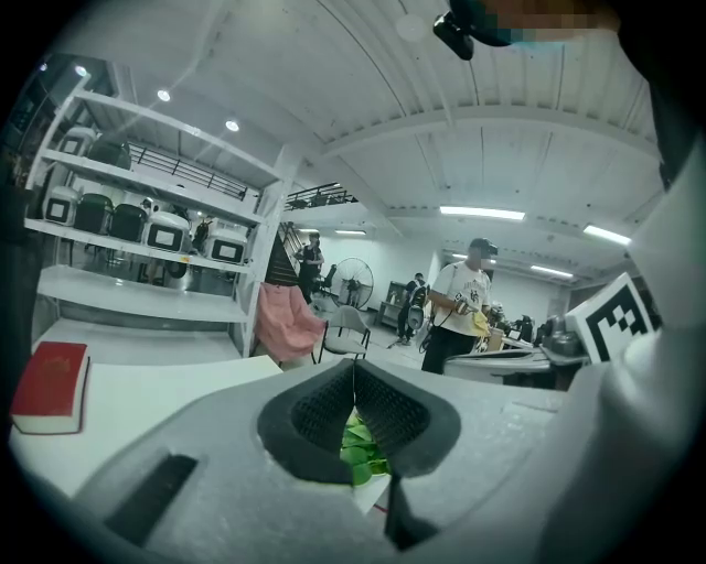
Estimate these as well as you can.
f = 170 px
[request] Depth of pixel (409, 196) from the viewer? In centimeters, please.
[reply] 297.0 cm
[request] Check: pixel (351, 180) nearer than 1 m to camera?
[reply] no
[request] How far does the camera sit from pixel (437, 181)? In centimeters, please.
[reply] 223.9 cm
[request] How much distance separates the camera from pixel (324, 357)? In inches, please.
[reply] 89.7 in
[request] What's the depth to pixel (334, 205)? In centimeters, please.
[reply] 479.6 cm
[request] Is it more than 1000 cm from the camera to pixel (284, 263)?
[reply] no
